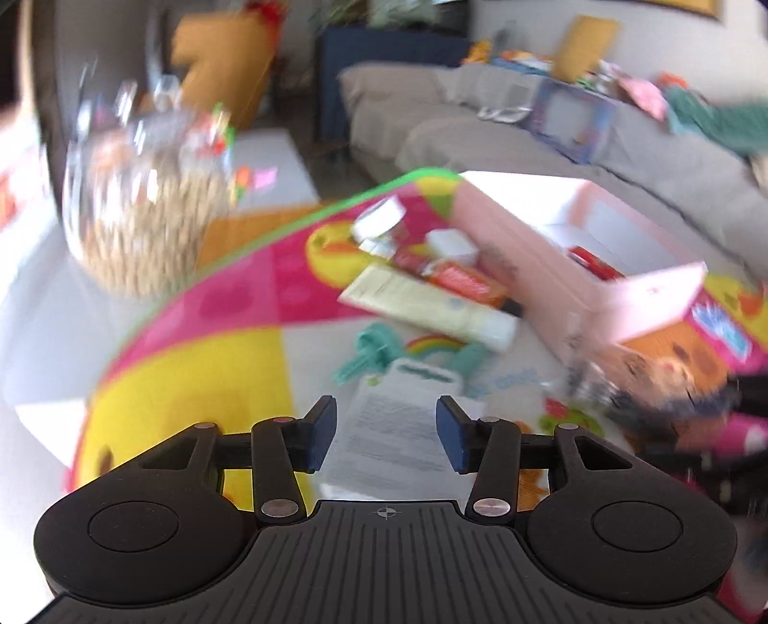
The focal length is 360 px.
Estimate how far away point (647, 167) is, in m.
0.859
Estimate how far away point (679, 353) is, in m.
0.248
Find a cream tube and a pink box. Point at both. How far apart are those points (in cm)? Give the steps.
Cream tube: pixel (385, 291), depth: about 27.4 cm
Pink box: pixel (609, 310), depth: about 21.3 cm
Gap in the image plane: about 15.5 cm
Depth gap = 27.4 - 21.3 = 6.1 cm
Total distance = sqrt(gap in the image plane^2 + depth gap^2) = sqrt(15.5^2 + 6.1^2) = 16.7 cm
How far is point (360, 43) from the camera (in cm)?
163.7
